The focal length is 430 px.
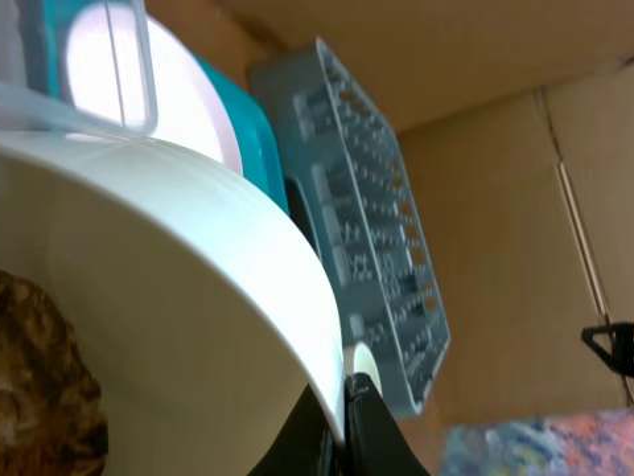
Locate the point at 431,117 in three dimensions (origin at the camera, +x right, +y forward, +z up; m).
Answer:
(0.288, 1.063, 0.303)

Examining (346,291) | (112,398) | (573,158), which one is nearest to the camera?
(112,398)

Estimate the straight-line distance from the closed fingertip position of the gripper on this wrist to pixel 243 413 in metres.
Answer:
0.045

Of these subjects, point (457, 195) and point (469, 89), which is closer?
point (469, 89)

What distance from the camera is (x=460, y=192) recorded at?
1.148 meters

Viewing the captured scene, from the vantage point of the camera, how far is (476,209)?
1.131 meters

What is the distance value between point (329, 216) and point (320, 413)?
474 mm

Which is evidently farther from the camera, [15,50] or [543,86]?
[543,86]

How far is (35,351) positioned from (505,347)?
1136mm

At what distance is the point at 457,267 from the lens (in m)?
1.133

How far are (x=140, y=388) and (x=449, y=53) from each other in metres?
0.829

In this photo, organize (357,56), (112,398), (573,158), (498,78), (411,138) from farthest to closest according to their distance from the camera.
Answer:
1. (411,138)
2. (573,158)
3. (498,78)
4. (357,56)
5. (112,398)

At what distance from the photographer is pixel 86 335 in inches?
5.18

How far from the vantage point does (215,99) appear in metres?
0.426

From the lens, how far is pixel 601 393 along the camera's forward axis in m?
0.993

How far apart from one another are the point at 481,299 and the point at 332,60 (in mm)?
765

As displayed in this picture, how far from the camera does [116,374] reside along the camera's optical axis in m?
0.135

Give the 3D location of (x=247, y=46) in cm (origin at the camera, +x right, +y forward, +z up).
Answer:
(-9.6, 60.7, 26.8)

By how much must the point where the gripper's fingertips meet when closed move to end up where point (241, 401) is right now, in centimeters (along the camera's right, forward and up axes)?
(-2.7, 3.3, -1.4)

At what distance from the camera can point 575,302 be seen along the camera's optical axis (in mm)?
1030

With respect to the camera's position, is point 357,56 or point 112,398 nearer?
point 112,398

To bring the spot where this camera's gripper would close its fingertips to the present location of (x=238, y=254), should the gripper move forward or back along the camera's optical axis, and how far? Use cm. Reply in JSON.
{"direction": "back", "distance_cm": 2.0}

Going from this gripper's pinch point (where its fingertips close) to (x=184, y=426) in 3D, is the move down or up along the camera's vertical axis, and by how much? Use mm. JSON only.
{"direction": "down", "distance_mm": 24}

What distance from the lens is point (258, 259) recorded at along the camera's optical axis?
0.079 metres

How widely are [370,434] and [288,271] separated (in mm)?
34

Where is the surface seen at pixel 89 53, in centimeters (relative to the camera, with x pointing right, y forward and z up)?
(-15.7, 30.4, 12.8)

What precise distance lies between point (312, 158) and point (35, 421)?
0.462m
